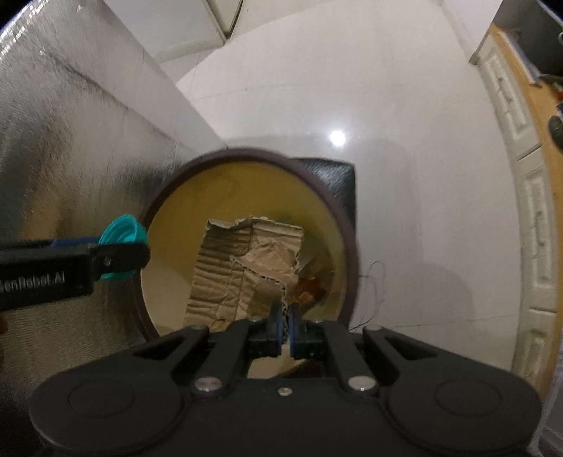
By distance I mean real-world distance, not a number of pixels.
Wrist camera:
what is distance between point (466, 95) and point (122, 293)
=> about 118.4 cm
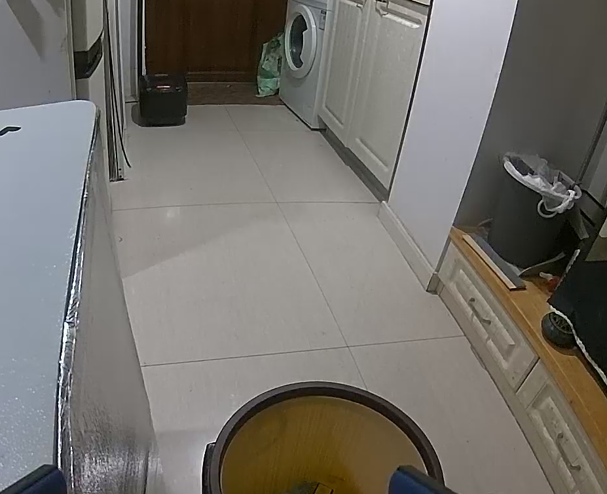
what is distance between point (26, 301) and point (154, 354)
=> about 99.6 cm
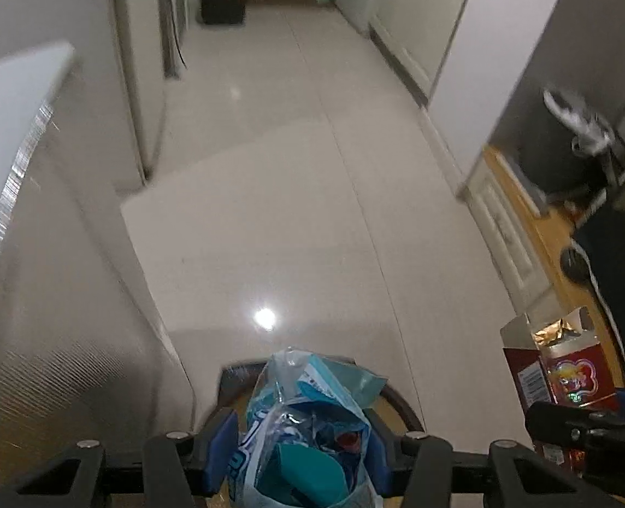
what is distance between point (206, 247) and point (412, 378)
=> about 65.8 cm
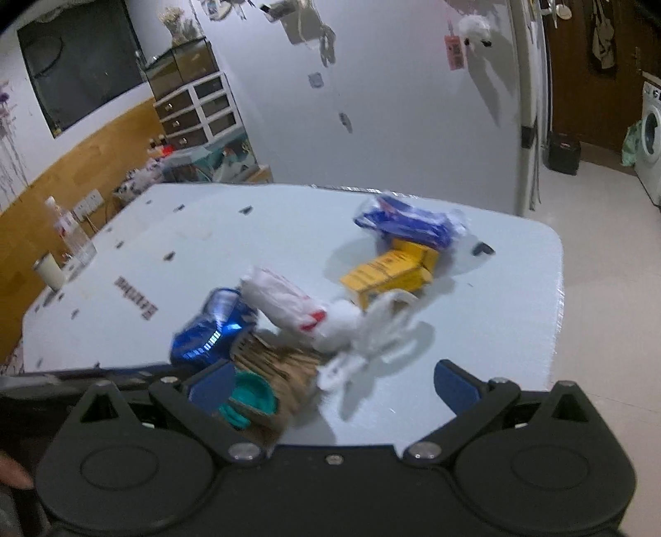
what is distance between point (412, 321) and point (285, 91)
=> about 108.6 cm
